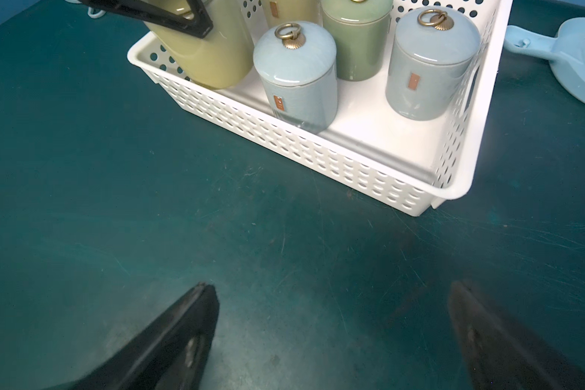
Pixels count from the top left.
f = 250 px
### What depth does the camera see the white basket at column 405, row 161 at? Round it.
0.29 m.

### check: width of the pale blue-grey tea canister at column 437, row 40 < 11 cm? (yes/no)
Yes.

